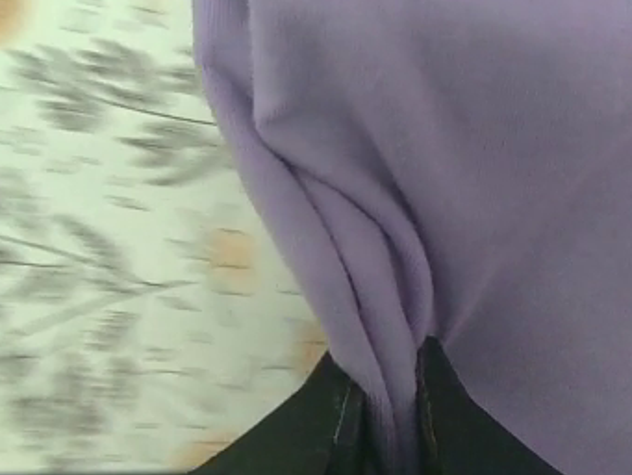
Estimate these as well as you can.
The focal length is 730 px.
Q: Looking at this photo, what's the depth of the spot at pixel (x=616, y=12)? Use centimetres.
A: approx. 13.3 cm
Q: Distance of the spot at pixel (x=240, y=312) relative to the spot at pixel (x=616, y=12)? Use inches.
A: approx. 4.5 in
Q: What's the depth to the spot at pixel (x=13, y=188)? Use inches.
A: approx. 8.7 in
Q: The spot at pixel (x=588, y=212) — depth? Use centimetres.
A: approx. 14.5 cm
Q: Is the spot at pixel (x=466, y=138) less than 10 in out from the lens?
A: yes
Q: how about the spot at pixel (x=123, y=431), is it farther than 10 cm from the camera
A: yes
